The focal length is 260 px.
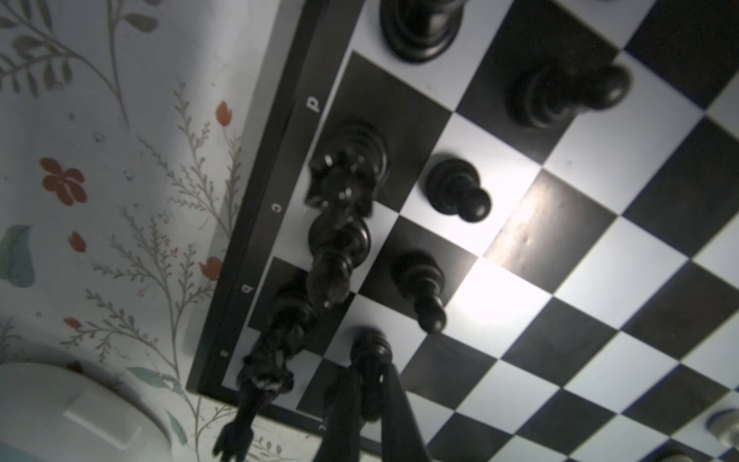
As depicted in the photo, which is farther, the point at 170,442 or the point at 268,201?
the point at 170,442

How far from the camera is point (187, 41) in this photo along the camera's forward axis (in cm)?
8.2

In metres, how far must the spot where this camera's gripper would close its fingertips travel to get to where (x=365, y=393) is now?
0.009

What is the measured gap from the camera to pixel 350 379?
84 mm

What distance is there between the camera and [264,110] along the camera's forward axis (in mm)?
89

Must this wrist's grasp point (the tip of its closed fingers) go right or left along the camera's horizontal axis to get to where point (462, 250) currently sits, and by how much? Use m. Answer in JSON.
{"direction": "right", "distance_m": 0.032}

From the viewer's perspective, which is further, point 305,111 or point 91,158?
point 91,158

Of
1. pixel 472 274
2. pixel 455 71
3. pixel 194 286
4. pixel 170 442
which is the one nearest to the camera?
pixel 455 71

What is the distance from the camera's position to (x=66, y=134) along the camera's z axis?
0.302 ft

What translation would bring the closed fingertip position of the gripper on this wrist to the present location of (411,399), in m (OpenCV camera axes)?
(0.019, 0.017, 0.018)

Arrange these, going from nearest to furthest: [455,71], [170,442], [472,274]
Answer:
1. [455,71]
2. [472,274]
3. [170,442]

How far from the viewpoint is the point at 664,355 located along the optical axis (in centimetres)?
10.2

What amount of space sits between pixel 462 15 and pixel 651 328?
0.124m

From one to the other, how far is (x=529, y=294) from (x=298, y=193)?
8.7cm

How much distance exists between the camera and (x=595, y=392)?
11.0 centimetres

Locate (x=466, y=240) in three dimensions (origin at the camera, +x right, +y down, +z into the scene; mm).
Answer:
(32, 3, 86)

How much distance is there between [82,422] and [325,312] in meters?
0.119

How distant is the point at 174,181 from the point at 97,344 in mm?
93

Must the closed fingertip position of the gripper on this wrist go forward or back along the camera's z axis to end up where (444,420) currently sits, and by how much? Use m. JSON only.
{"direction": "forward", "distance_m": 0.022}

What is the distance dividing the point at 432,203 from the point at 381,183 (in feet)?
0.054

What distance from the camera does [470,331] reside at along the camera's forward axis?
99 mm

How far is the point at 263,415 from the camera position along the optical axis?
0.117 meters

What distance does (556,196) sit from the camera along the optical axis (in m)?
0.081

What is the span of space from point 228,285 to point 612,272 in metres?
0.136

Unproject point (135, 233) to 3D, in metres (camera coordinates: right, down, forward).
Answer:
(-0.095, 0.001, 0.105)

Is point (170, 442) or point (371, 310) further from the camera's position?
point (170, 442)

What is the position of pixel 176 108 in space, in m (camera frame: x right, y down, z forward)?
(-0.066, -0.040, 0.089)
